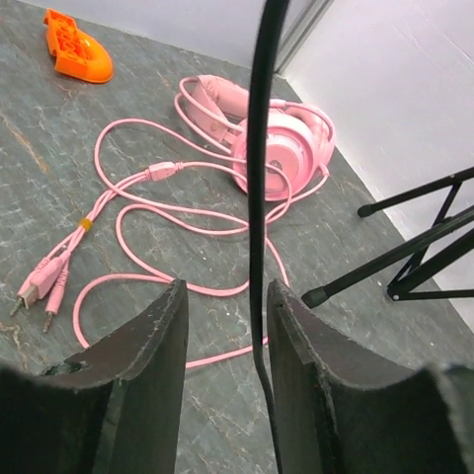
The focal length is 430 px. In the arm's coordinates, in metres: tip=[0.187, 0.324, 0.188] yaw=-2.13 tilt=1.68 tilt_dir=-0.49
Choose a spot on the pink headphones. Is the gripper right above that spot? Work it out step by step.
Pink headphones: at (302, 132)
Spot straight below the gripper: (73, 448)
Offset right in the picture ≈ 0.132 m
Offset up in the picture ≈ 0.326 m
Picture right, in the arm's axes = (cos(yaw), sin(yaw)) = (cos(-2.13), sin(-2.13)) = (-0.531, -0.848)
Picture up, in the arm's axes = (-sin(yaw), cos(yaw)) = (0.848, -0.531)
Move = offset right · picture right + offset up · picture up = 0.132 · (-0.531, -0.848) + 0.326 · (0.848, -0.531) = (0.206, -0.285) m
Goal = tip + move = (0.187, 0.324) + (0.206, -0.285) = (0.393, 0.039) m
Length of the move = √(0.206² + (-0.285)²) = 0.352 m
Lined up (within 0.02 m)? 0.352 ≥ 0.02, so no
